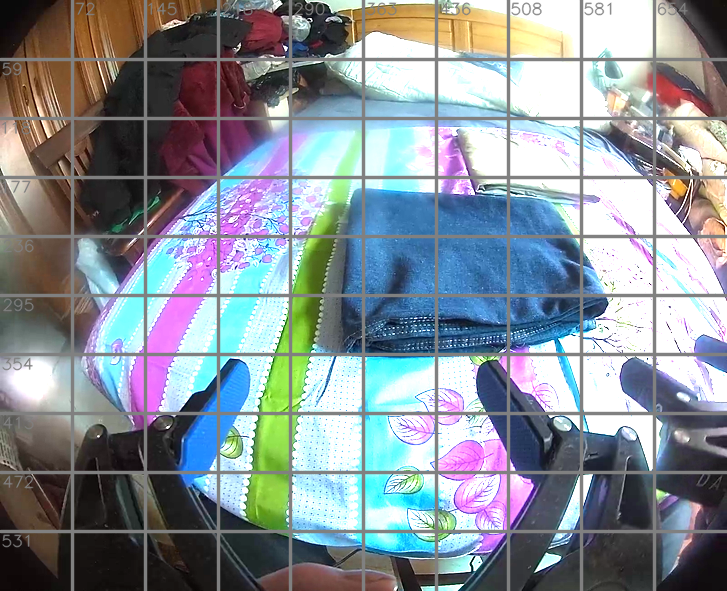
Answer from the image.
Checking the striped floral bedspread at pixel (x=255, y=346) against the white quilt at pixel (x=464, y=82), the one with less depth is the striped floral bedspread.
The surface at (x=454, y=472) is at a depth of 197 millimeters.
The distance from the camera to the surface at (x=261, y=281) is 368 millimeters.
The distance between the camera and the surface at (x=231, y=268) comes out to 391 millimeters.
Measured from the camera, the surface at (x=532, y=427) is 63 millimeters away.
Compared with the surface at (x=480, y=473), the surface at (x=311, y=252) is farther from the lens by 204 millimeters.
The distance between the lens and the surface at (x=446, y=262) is 320 millimeters.
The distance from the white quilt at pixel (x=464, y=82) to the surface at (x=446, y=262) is 1067 millimeters.
